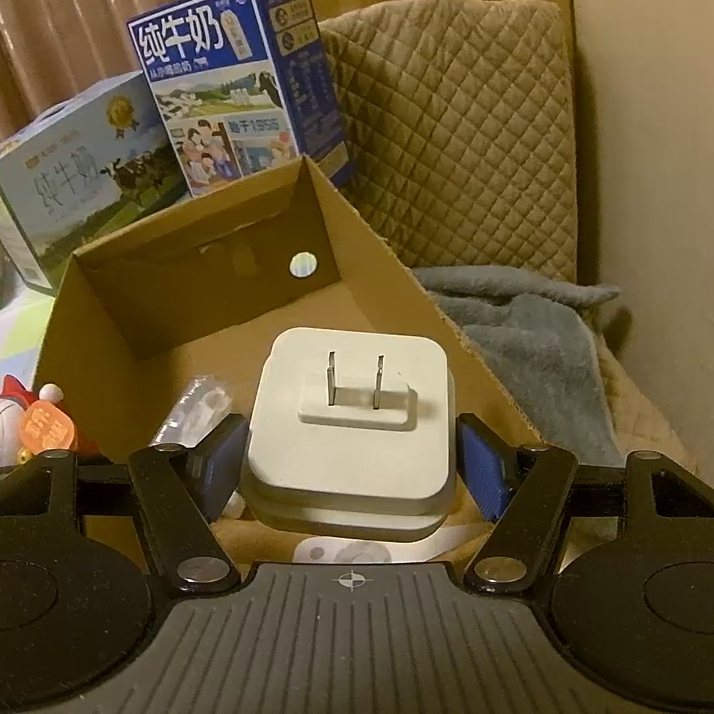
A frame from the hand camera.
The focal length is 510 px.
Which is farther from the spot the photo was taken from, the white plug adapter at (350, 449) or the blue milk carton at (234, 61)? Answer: the blue milk carton
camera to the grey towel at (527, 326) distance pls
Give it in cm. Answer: about 69.4 centimeters
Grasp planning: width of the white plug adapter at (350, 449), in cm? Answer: about 5.0 centimeters
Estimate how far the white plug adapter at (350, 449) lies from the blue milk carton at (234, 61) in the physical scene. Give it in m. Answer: about 0.510 meters
